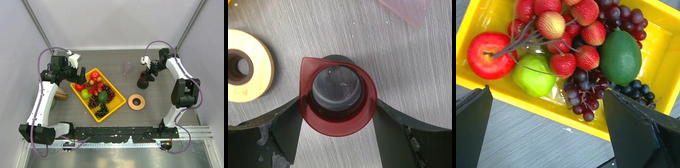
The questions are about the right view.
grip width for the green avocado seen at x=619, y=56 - 0.07 m.
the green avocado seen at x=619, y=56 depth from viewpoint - 0.30 m.
